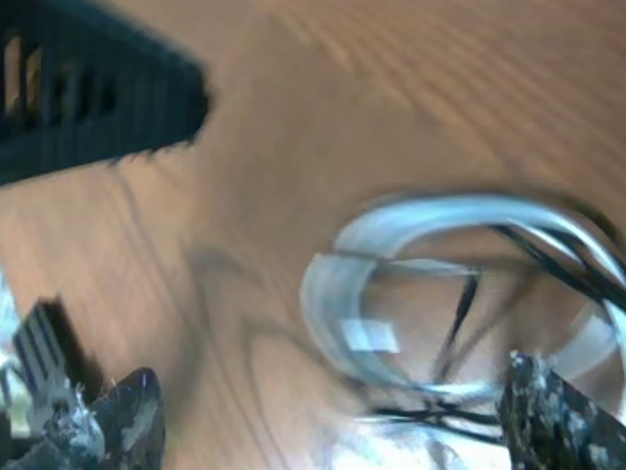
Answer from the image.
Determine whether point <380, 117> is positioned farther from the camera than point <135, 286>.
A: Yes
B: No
B
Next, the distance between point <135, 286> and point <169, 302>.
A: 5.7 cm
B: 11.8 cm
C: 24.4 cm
A
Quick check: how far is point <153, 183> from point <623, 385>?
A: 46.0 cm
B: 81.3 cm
A
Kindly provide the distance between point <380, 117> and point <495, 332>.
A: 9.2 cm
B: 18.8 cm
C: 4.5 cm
B
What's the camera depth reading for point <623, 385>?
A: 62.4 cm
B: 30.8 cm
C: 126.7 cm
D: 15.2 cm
B
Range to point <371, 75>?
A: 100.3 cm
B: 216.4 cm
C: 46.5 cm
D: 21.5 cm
C
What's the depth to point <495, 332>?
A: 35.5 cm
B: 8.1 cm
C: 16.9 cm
A
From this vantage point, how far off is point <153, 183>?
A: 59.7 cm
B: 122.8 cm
A
